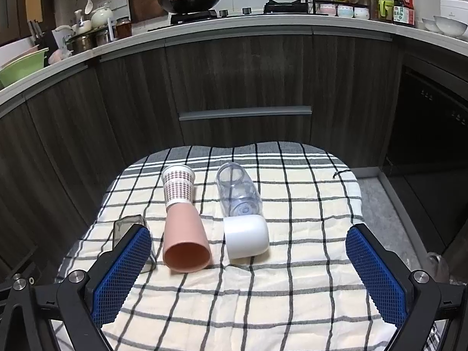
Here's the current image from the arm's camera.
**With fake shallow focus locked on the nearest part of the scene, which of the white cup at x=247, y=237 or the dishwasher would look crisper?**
The white cup.

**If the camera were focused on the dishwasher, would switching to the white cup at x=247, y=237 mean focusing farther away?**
No.

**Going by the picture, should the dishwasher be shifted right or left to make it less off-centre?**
Left.

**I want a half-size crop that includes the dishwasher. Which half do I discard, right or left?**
Left.

